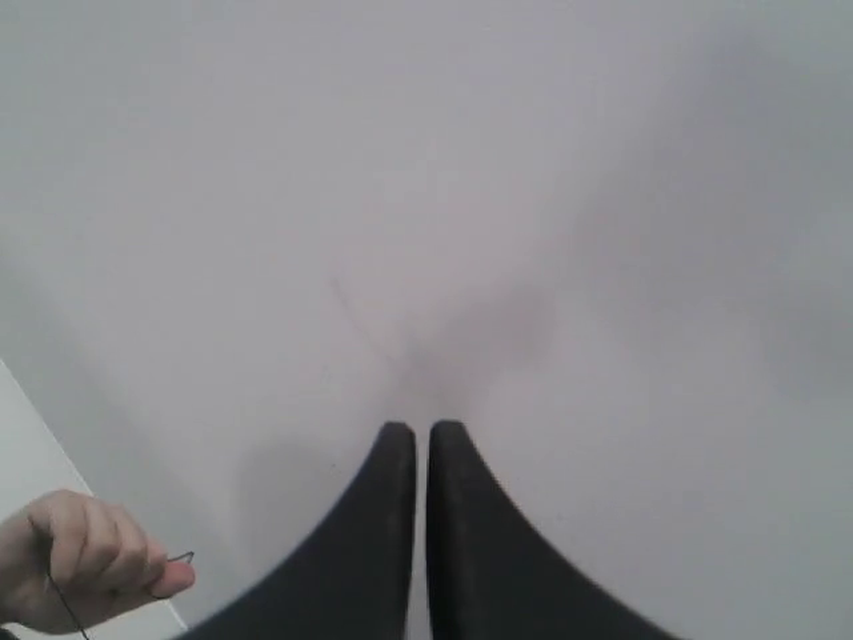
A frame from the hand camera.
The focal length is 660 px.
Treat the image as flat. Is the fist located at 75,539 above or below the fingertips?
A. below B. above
A
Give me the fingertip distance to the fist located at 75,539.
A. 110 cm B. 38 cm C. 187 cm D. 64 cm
B
